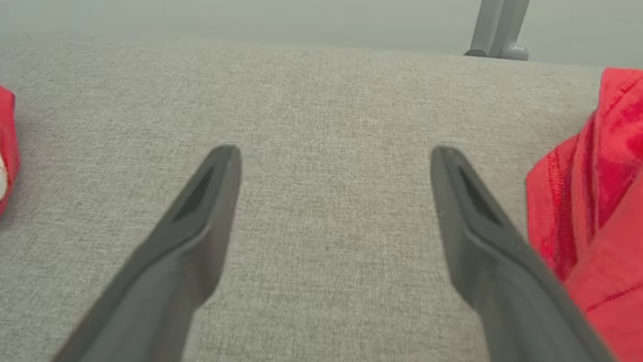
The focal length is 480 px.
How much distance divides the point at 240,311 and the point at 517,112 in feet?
0.700

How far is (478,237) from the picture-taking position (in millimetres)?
82

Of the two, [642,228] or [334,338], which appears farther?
[334,338]

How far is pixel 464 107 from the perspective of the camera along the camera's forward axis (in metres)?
0.300

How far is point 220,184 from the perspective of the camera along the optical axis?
0.301 ft

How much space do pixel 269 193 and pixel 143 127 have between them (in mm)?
92

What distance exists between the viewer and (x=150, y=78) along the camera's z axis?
312mm

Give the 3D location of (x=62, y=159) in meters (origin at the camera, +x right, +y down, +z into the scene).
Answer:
(-0.134, -0.012, 0.245)

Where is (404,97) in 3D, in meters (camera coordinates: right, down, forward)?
(0.054, -0.055, 0.307)

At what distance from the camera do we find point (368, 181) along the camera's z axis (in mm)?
239

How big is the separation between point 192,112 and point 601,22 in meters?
0.624

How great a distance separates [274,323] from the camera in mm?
182

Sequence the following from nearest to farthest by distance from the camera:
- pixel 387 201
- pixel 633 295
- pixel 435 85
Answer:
pixel 633 295 → pixel 387 201 → pixel 435 85

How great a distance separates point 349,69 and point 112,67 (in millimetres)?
168

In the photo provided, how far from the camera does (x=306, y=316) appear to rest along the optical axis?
18.4cm

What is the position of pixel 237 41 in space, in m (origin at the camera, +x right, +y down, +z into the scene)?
(-0.067, -0.112, 0.371)

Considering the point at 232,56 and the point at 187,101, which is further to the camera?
the point at 232,56

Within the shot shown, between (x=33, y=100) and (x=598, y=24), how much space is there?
27.39 inches

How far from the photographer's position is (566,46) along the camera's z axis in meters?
0.675

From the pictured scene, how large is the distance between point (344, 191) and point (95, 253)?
11.3cm

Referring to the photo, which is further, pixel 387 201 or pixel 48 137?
pixel 48 137

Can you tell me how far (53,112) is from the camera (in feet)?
0.907

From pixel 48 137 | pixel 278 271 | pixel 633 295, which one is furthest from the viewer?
pixel 48 137
